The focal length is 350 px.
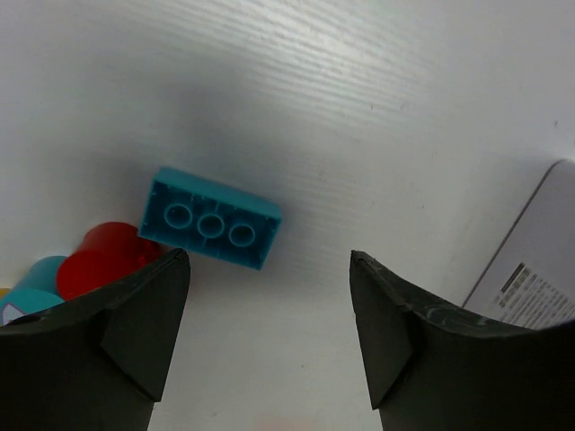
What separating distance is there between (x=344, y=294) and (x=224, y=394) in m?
0.11

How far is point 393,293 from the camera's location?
0.10 m

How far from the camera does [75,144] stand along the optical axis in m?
0.17

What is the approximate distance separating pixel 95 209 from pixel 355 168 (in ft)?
0.46

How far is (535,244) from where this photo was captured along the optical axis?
20.8cm

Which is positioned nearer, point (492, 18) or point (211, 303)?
point (492, 18)

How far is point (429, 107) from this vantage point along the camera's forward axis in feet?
0.61

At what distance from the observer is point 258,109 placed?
17.6 centimetres

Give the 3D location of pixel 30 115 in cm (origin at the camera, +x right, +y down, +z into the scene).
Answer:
(-11.8, -4.9, 16.4)

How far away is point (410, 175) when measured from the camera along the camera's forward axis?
0.20 metres

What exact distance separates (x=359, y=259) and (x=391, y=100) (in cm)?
9.5

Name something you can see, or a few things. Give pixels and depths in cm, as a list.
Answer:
- rounded red brick [99, 262]: 16.4 cm
- label [530, 270]: 20.8 cm

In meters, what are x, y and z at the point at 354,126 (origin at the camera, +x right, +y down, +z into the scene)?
(0.039, -0.049, 0.185)

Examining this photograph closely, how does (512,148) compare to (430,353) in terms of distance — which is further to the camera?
(512,148)

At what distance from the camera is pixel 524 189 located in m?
0.21

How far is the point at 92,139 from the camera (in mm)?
172

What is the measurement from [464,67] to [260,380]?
0.758ft

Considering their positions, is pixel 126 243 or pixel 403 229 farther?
pixel 403 229
